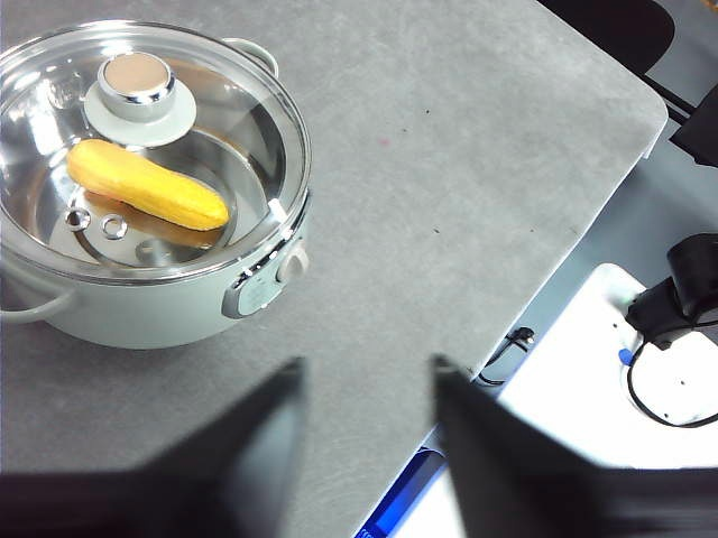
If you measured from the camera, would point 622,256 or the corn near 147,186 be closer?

corn near 147,186

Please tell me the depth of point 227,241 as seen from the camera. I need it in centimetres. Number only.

45.1

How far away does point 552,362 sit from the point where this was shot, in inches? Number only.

20.7

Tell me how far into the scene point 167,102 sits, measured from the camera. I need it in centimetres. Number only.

33.6

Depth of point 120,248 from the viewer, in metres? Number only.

0.425

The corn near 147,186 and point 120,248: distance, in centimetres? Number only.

6.1

